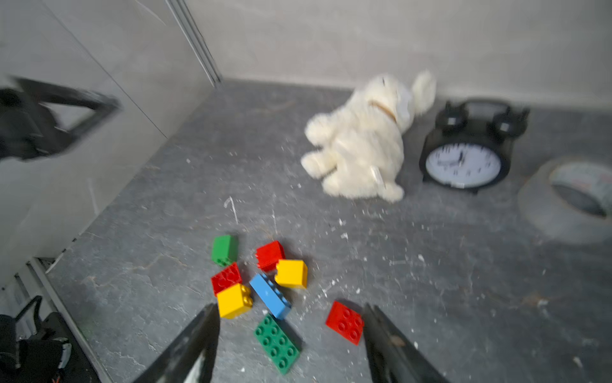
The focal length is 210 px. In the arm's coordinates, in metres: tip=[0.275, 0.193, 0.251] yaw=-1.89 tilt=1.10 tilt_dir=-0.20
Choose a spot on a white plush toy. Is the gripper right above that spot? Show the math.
White plush toy: pixel (358, 133)
Going straight down, the gripper lands at: (339, 342)
Error right in the picture ≈ 0.062 m
Error up in the picture ≈ 0.225 m
Picture right, in the arm's axes = (cos(yaw), sin(yaw)) = (cos(-1.89), sin(-1.89)) = (-0.314, -0.949)
Picture up, in the arm's axes = (-sin(yaw), cos(yaw)) = (0.949, -0.314)
Move = error right · picture right + error up · picture up = 0.062 · (-0.314, -0.949) + 0.225 · (0.949, -0.314) = (0.194, -0.129) m
New position = tip + move = (0.275, 0.193) + (0.194, -0.129) = (0.469, 0.064) m
Distance to move = √(0.194² + (-0.129)²) = 0.233 m
Lined up (within 0.02 m)? 0.233 ≥ 0.02, so no
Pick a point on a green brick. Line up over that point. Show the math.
Green brick: pixel (281, 350)
Going straight down, the gripper lands at: (339, 342)
Error right in the picture ≈ -0.074 m
Error up in the picture ≈ -0.008 m
Picture right, in the arm's axes = (cos(yaw), sin(yaw)) = (cos(-1.89), sin(-1.89)) = (-0.314, -0.949)
Picture up, in the arm's axes = (-sin(yaw), cos(yaw)) = (0.949, -0.314)
Move = error right · picture right + error up · picture up = -0.074 · (-0.314, -0.949) + (-0.008) · (0.949, -0.314) = (0.016, 0.073) m
New position = tip + move = (0.275, 0.193) + (0.016, 0.073) = (0.291, 0.266) m
Distance to move = √(0.016² + 0.073²) = 0.075 m
Lined up before the move (within 0.02 m)? 0.075 ≥ 0.02, so no
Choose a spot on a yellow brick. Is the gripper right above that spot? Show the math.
Yellow brick: pixel (234, 299)
Going straight down, the gripper lands at: (339, 342)
Error right in the picture ≈ -0.146 m
Error up in the picture ≈ 0.049 m
Picture right, in the arm's axes = (cos(yaw), sin(yaw)) = (cos(-1.89), sin(-1.89)) = (-0.314, -0.949)
Picture up, in the arm's axes = (-sin(yaw), cos(yaw)) = (0.949, -0.314)
Move = error right · picture right + error up · picture up = -0.146 · (-0.314, -0.949) + 0.049 · (0.949, -0.314) = (0.092, 0.123) m
New position = tip + move = (0.275, 0.193) + (0.092, 0.123) = (0.367, 0.316) m
Distance to move = √(0.092² + 0.123²) = 0.154 m
Lined up (within 0.02 m)? 0.154 ≥ 0.02, so no
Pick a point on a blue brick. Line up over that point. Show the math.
Blue brick: pixel (279, 307)
Going straight down, the gripper lands at: (339, 342)
Error right in the picture ≈ -0.075 m
Error up in the picture ≈ 0.037 m
Picture right, in the arm's axes = (cos(yaw), sin(yaw)) = (cos(-1.89), sin(-1.89)) = (-0.314, -0.949)
Picture up, in the arm's axes = (-sin(yaw), cos(yaw)) = (0.949, -0.314)
Move = error right · picture right + error up · picture up = -0.075 · (-0.314, -0.949) + 0.037 · (0.949, -0.314) = (0.059, 0.060) m
New position = tip + move = (0.275, 0.193) + (0.059, 0.060) = (0.334, 0.253) m
Distance to move = √(0.059² + 0.060²) = 0.084 m
Lined up before the move (within 0.02 m)? 0.084 ≥ 0.02, so no
